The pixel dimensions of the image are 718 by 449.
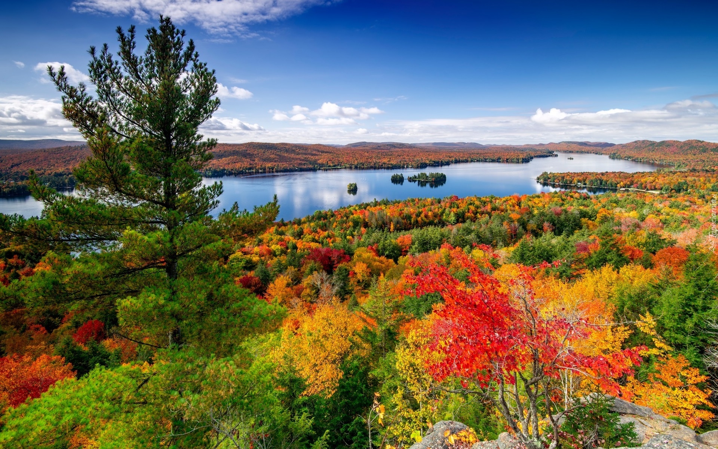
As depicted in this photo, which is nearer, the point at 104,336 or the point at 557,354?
the point at 557,354

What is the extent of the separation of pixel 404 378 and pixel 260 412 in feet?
25.8

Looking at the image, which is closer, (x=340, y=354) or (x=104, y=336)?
(x=340, y=354)

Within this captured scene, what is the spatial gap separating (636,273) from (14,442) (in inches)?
1265

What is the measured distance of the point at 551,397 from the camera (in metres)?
8.00

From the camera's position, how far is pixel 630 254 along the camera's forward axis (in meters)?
28.8

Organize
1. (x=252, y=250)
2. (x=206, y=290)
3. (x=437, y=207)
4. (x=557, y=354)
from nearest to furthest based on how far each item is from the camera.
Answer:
(x=557, y=354) < (x=206, y=290) < (x=252, y=250) < (x=437, y=207)

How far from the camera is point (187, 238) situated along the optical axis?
6.85 m

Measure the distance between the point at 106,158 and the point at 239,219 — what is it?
3.15 metres

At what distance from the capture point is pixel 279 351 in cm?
1335

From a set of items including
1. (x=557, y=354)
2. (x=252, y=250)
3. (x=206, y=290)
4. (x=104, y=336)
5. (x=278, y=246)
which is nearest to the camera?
(x=557, y=354)

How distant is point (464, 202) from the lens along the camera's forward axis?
78.6 m

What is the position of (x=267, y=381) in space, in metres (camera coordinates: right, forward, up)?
(-2.20, 7.15, -3.77)

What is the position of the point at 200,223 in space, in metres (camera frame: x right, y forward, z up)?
(-3.83, 7.20, 0.03)

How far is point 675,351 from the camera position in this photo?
550 inches

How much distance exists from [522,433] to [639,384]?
44.4ft

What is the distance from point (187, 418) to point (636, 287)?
80.8 ft

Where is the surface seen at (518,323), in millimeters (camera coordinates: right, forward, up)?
(2776, 5180, -1718)

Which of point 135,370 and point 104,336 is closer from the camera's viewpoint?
point 135,370

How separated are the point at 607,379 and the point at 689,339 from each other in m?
14.1

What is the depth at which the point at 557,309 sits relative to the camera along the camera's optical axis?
374 inches

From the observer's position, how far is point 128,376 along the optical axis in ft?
19.9

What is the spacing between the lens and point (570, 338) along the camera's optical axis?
184 inches
